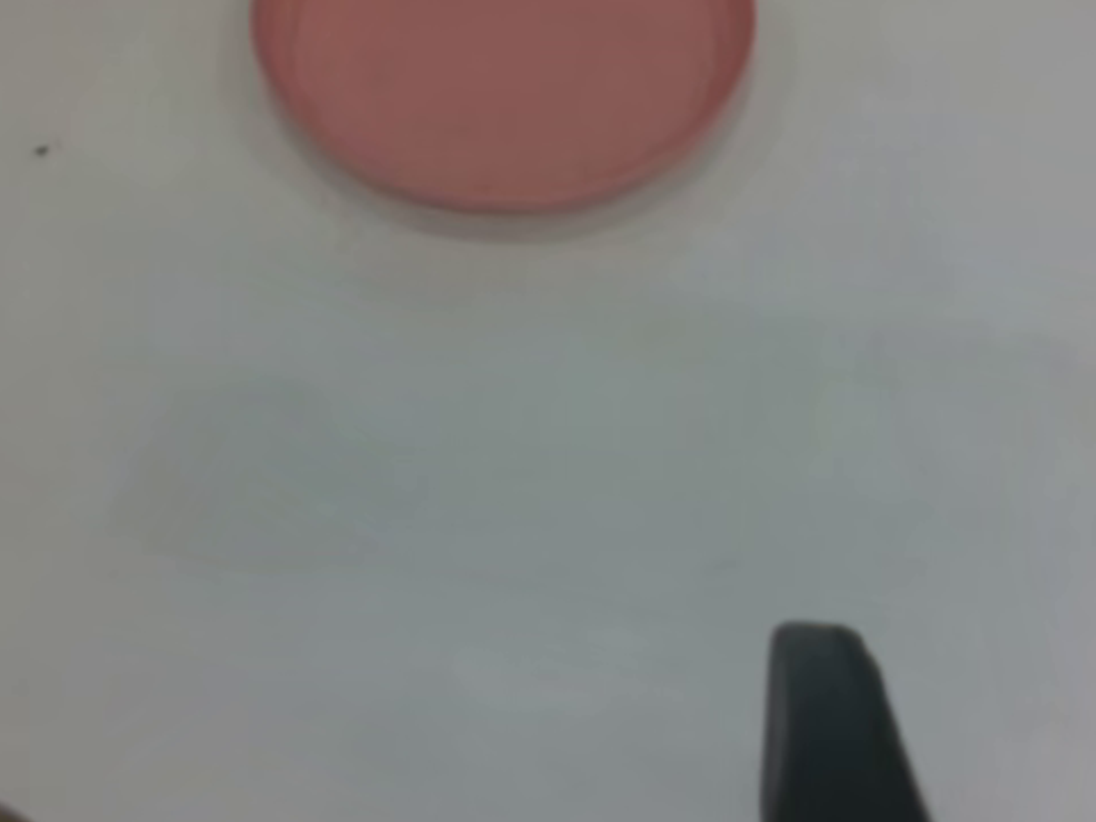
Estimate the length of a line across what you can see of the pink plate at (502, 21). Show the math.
Physical size ≈ 20.1 cm
Edges: (254, 22), (753, 22)
Apparent size = 753 − 254 = 499 px
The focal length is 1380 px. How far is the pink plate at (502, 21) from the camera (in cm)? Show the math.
Depth = focal length × physical size ÷ apparent size = 1380 × 20.1 ÷ 499 = 55.6 cm
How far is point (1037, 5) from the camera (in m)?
0.581
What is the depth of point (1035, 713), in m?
0.431
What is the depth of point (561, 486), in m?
0.472
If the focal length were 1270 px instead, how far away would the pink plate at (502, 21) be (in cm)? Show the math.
Depth = focal length × physical size ÷ apparent size = 1270 × 20.1 ÷ 499 = 51.2 cm
